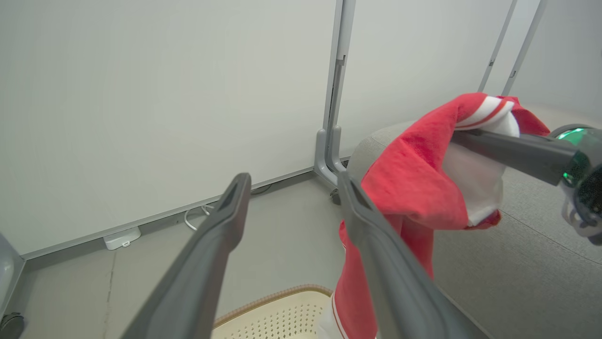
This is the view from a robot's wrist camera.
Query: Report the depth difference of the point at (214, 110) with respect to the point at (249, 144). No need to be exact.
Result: Around -107 millimetres.
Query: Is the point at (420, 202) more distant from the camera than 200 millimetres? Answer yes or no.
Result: No.
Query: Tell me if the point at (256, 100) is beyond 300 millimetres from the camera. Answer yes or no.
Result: Yes.
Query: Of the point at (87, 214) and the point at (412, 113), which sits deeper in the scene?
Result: The point at (412, 113).
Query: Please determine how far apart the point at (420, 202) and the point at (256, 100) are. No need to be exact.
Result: Around 637 millimetres.
